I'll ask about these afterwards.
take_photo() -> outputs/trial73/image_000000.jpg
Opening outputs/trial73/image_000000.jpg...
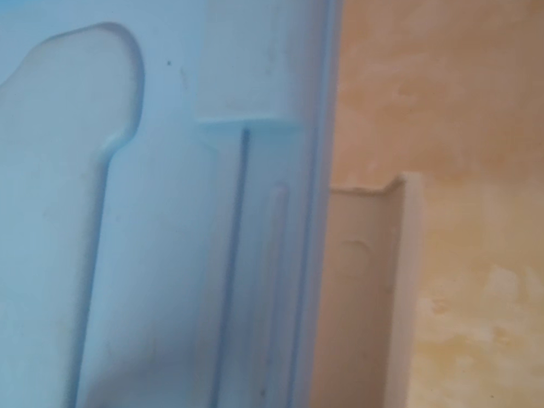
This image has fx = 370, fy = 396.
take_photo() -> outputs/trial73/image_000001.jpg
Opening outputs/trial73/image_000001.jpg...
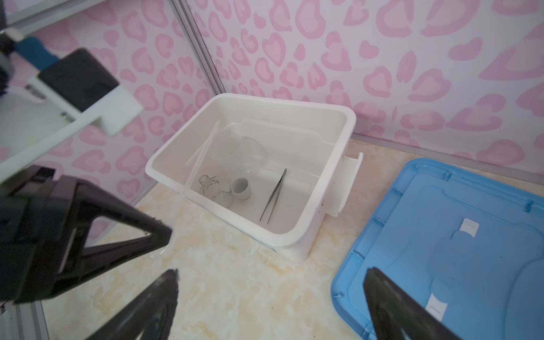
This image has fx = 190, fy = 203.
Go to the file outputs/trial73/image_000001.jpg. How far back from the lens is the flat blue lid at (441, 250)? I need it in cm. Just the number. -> 30
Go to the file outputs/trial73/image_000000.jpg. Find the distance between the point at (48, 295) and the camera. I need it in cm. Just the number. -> 9
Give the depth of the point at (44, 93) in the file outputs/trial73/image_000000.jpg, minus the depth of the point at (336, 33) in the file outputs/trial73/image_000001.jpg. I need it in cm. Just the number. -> -28
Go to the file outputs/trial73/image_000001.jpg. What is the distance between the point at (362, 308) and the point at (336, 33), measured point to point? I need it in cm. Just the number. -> 47
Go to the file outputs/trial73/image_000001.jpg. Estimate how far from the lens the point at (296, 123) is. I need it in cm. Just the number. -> 38
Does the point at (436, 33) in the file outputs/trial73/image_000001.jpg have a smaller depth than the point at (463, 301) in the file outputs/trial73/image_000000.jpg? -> no
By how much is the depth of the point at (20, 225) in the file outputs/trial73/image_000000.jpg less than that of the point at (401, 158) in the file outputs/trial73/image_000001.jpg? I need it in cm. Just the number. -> 32
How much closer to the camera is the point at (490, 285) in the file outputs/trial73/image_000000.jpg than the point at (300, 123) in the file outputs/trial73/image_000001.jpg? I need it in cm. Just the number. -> 14
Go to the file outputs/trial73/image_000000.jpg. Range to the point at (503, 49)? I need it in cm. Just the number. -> 25
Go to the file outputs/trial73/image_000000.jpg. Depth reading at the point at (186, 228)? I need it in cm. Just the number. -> 8
